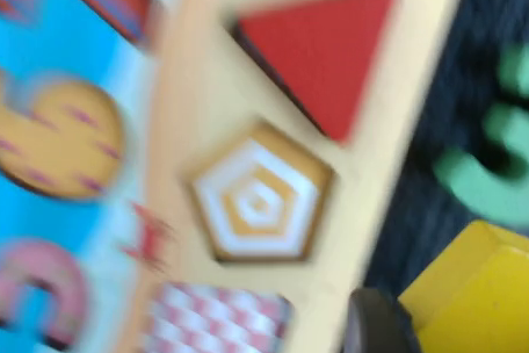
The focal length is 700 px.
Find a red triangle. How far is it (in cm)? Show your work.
Pixel: (326, 44)
Edge pixels: (237, 20), (372, 66)
Span in the image = sqrt((372 - 237)**2 + (66 - 20)**2) = 143 px
True span ~ 3.1 cm
Depth = focal length * true span / span in the image = 700 * 3.1 / 143 = 15.2 cm
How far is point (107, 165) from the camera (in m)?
0.165
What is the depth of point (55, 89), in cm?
16.1
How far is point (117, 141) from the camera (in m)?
0.163
